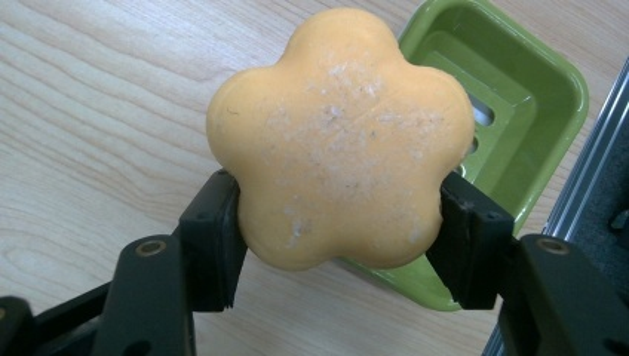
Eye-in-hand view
How much jaw opening does the flower-shaped soap near (337,137) require in millimetres? Number only. 61
Which is nearer to the camera, would you say: the flower-shaped soap near (337,137) or the green dish near (521,97)? flower-shaped soap
